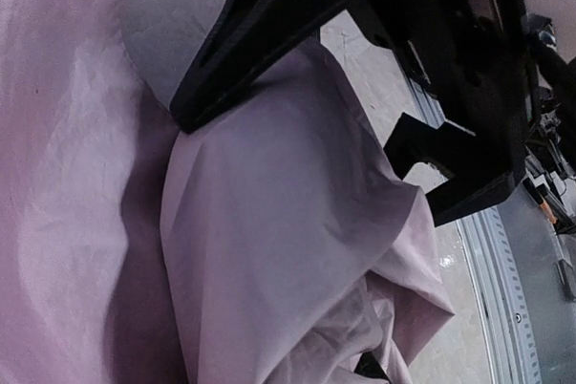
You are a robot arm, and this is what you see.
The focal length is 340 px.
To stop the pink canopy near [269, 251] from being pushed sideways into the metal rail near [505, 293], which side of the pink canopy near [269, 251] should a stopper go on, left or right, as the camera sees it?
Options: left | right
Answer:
right
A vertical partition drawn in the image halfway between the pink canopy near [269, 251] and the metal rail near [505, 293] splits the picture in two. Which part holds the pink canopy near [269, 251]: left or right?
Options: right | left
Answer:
left
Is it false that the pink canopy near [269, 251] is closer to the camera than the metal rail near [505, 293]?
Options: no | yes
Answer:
no
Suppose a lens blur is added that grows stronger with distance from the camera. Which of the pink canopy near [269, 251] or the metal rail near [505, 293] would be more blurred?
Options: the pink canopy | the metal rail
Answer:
the metal rail
